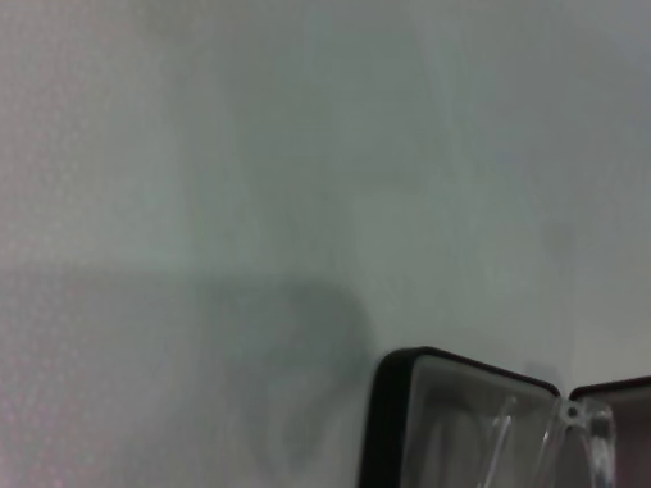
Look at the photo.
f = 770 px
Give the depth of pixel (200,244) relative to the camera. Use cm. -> 20.1 centimeters
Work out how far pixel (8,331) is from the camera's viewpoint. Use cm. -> 17.0 centimeters
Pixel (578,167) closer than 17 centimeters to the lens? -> nope
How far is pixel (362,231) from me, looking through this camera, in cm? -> 23.3 centimeters
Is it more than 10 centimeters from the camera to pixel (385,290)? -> yep
